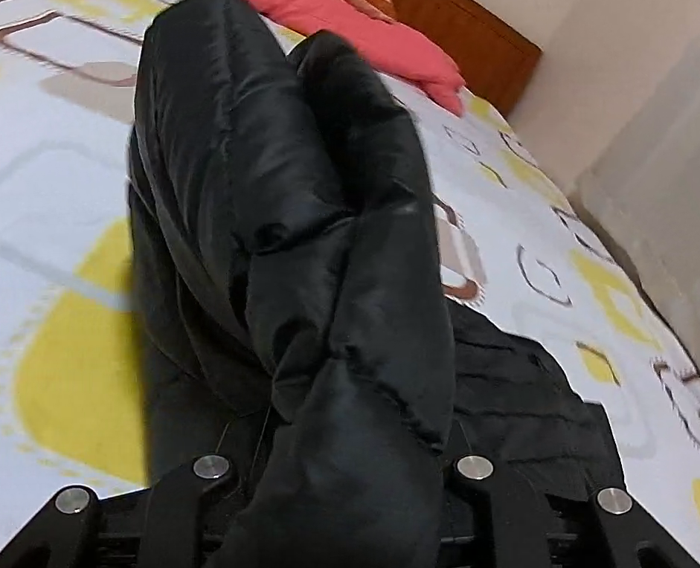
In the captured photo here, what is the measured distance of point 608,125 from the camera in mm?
1211

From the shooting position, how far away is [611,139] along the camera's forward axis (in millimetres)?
1179

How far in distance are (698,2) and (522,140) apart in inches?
35.61

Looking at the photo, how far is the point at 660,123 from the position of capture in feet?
3.105

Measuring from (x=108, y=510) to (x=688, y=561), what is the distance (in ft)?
0.331

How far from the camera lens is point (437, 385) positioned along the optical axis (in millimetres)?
86

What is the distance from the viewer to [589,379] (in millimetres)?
513

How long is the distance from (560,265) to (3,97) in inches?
33.51

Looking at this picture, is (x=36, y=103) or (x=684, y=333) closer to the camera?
(x=36, y=103)

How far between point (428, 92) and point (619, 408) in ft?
3.472

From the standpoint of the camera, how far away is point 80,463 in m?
0.173

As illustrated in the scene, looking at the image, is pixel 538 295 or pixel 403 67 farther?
pixel 403 67

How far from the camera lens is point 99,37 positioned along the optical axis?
0.506 metres

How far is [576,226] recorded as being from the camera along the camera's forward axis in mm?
1073

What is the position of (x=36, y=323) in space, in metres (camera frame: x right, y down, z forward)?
(-0.171, 0.023, 0.207)

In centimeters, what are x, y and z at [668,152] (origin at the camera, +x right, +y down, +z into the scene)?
(81.3, -32.6, 92.3)

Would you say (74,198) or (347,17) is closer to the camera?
(74,198)

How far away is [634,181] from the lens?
1.009m

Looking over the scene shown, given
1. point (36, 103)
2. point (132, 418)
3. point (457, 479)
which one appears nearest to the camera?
point (457, 479)

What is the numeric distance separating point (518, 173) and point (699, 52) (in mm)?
665

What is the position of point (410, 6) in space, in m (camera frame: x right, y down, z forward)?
(0.236, -1.073, 1.525)

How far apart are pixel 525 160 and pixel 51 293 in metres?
1.449

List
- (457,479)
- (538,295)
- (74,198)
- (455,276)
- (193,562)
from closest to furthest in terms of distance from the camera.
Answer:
1. (193,562)
2. (457,479)
3. (74,198)
4. (455,276)
5. (538,295)
